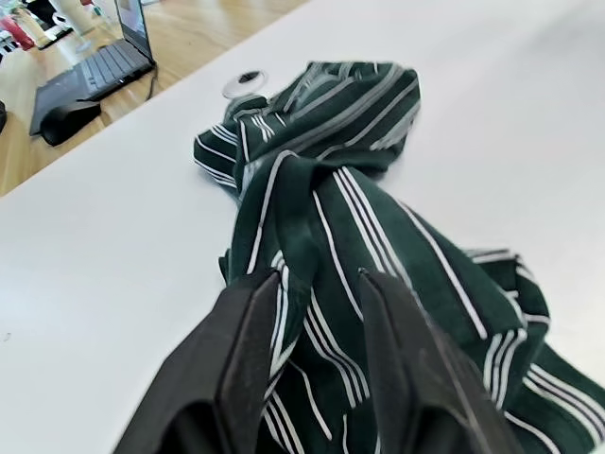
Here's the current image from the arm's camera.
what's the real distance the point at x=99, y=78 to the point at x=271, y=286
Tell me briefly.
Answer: Roughly 64 centimeters.
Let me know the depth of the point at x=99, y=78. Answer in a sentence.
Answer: The camera is 51 centimeters from the point at x=99, y=78.
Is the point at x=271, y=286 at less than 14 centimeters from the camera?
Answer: Yes.
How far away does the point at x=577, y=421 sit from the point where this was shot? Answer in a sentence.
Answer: The camera is 11 centimeters from the point at x=577, y=421.
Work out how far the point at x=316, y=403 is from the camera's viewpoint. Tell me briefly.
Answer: 13 centimeters or so.
